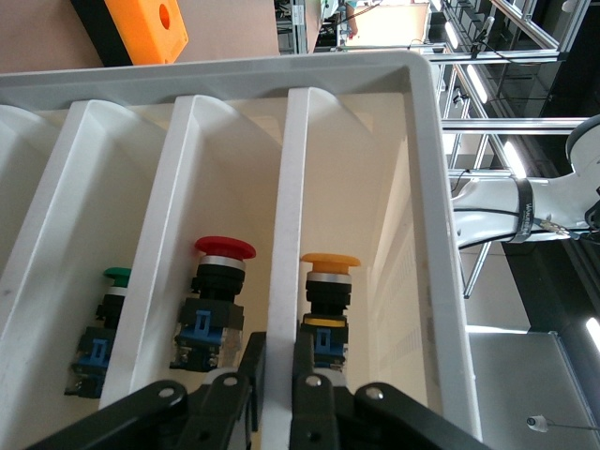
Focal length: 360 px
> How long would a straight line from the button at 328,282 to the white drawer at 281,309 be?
8.2 cm
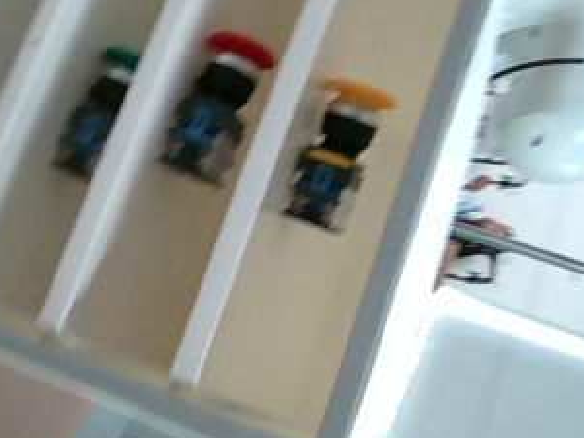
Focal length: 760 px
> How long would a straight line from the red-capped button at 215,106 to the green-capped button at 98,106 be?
7.6 cm
